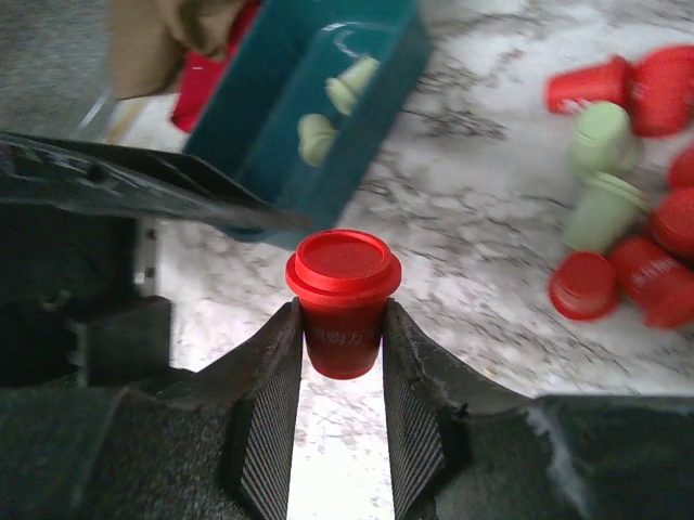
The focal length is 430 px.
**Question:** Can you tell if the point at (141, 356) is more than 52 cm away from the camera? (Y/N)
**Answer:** N

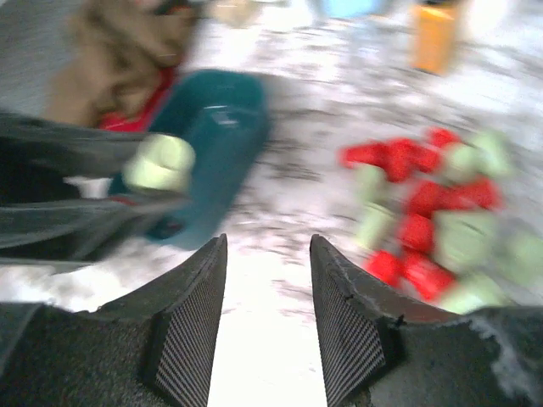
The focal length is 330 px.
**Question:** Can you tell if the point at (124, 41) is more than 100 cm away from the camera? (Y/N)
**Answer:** N

